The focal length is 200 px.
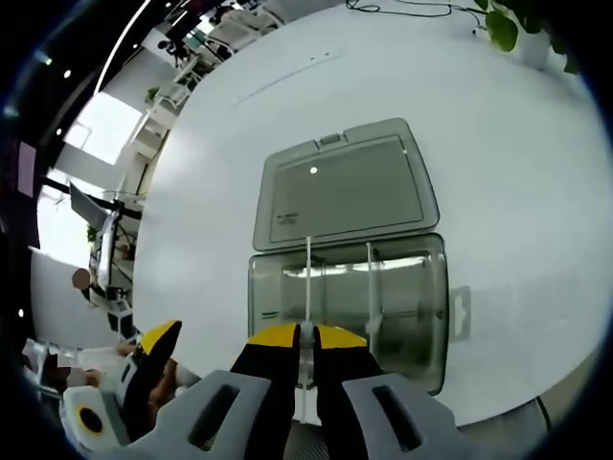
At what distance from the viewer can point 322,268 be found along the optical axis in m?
0.197

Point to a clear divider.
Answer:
(306, 278)

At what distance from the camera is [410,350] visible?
5.46 inches

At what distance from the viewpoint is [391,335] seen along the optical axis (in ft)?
0.495

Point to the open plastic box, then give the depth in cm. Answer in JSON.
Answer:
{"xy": [412, 327], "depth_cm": 14.4}

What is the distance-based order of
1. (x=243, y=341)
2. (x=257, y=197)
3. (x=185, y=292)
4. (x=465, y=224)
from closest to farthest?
(x=465, y=224), (x=243, y=341), (x=257, y=197), (x=185, y=292)

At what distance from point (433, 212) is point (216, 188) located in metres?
0.325

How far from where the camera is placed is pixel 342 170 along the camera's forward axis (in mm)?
186

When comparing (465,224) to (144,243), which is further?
(144,243)

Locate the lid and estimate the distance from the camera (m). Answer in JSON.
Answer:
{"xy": [345, 192], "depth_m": 0.178}

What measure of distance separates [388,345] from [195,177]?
44.8 centimetres

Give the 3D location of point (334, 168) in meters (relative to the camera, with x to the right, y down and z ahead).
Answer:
(0.027, -0.065, 0.190)

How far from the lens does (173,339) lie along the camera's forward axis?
0.135 metres

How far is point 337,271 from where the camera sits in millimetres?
189

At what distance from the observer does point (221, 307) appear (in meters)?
0.253

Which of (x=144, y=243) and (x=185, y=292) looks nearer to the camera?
(x=185, y=292)

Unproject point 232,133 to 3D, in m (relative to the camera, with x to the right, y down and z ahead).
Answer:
(-0.152, -0.205, 0.355)

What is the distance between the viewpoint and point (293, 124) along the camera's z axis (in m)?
0.274

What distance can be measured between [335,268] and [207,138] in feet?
1.454
